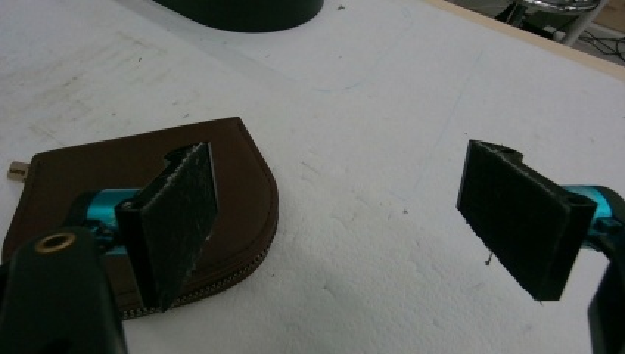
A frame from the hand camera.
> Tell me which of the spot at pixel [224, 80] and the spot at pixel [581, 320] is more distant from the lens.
spot at pixel [224, 80]
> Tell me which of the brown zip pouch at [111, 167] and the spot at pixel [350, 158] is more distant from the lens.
spot at pixel [350, 158]
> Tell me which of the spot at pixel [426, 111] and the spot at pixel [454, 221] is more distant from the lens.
spot at pixel [426, 111]
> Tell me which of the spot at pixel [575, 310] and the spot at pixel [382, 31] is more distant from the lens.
spot at pixel [382, 31]
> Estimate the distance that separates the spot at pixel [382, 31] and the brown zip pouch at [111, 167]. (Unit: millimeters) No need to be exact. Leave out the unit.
254
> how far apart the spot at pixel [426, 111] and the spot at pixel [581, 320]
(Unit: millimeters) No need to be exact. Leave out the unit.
150
